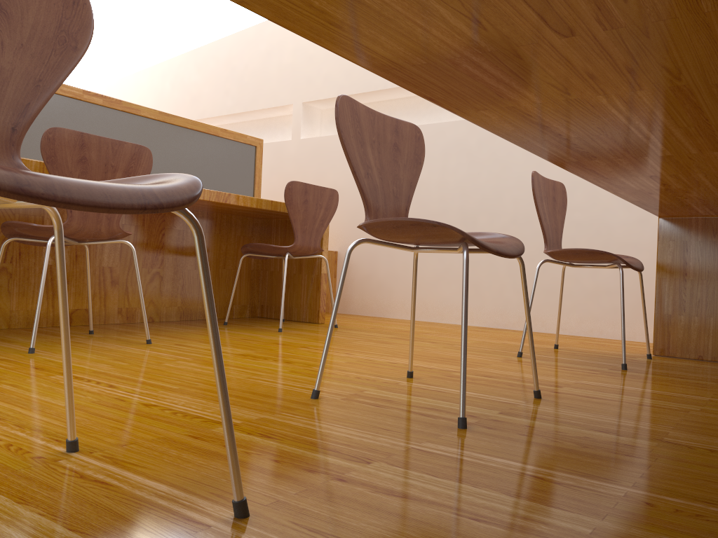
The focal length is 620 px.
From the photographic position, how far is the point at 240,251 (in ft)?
11.2

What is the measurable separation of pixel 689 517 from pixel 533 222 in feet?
9.02

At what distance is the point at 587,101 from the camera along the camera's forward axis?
94 centimetres

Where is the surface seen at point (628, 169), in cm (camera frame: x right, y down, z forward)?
(64, -24, 148)

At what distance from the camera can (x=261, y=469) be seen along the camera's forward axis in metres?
0.88

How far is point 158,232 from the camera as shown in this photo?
2982 millimetres

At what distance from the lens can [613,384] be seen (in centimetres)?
174

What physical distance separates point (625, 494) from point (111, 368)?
1.29 metres

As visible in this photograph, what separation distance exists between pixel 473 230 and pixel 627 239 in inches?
33.3

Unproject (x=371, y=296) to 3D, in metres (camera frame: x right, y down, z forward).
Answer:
(0.08, 0.18, 4.02)

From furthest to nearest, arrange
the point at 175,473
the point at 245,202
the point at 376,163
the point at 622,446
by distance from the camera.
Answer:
the point at 245,202 → the point at 376,163 → the point at 622,446 → the point at 175,473

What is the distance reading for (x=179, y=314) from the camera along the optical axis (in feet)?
10.2

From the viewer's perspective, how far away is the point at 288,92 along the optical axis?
4.49 metres

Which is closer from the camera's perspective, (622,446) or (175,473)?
(175,473)

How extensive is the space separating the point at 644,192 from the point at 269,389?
124 cm

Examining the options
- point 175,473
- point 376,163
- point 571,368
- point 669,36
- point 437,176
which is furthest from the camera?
point 437,176

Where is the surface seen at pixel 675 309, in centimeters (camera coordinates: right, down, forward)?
(125, 16, 246)

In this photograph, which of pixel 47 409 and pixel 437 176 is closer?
pixel 47 409

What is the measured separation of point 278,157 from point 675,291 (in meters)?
2.92

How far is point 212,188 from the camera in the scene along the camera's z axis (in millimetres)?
3296

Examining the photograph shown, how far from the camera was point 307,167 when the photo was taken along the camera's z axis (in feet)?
14.3

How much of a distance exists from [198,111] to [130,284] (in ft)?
8.55
